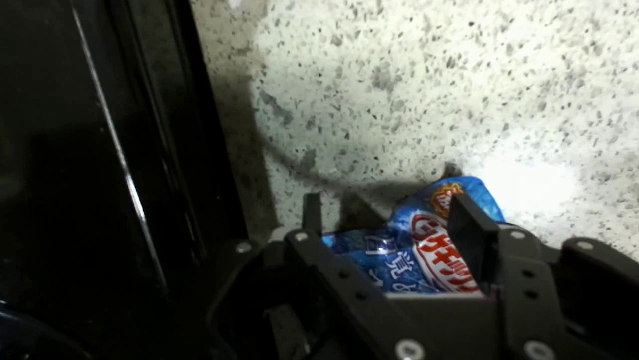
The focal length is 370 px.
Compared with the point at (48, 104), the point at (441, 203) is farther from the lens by 6.2 cm.
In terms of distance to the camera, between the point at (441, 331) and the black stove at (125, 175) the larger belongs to the black stove at (125, 175).
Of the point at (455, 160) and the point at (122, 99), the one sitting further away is the point at (455, 160).
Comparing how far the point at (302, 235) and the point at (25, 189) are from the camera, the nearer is the point at (302, 235).
